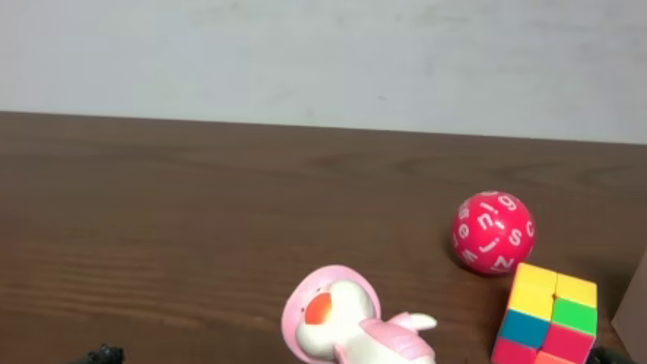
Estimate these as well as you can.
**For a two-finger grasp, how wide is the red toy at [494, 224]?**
6.0 cm

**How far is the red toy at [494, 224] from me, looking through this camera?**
34.5 cm

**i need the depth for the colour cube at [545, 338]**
27.5 cm

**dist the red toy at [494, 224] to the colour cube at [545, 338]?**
9.5 cm

